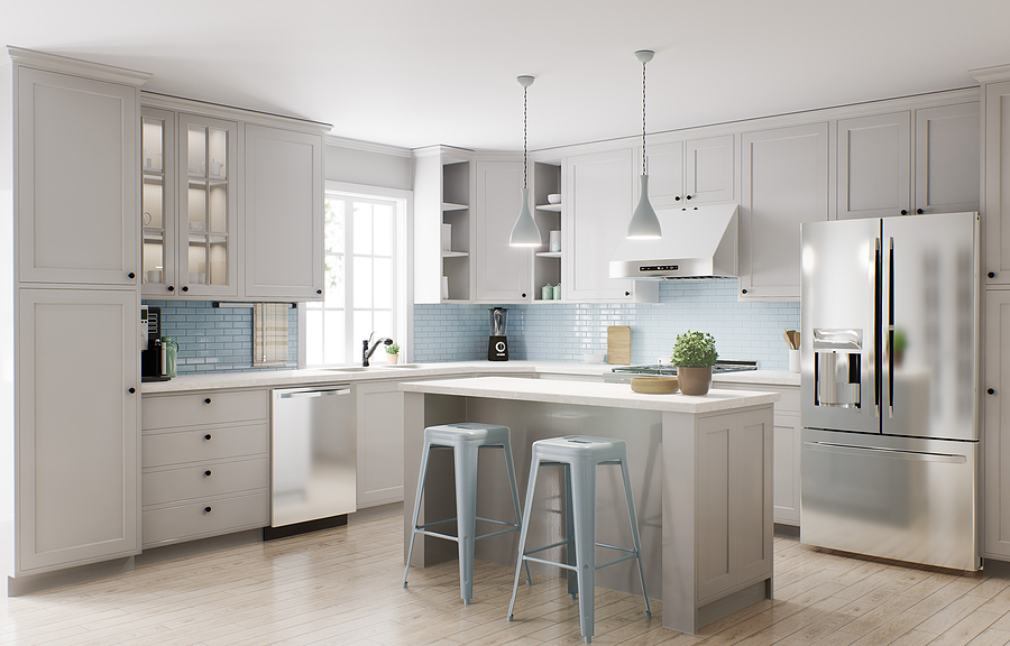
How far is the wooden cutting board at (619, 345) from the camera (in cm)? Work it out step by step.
Opposite edges: (619, 325), (619, 365)
Physical size ≈ 29.0 cm
Size in pixels = 365 - 325 = 40 px
Focal length ≈ 840 px
Distance from the camera = focal length * physical size / size in pixels = 840 * 29.0 / 40 = 609.0 cm
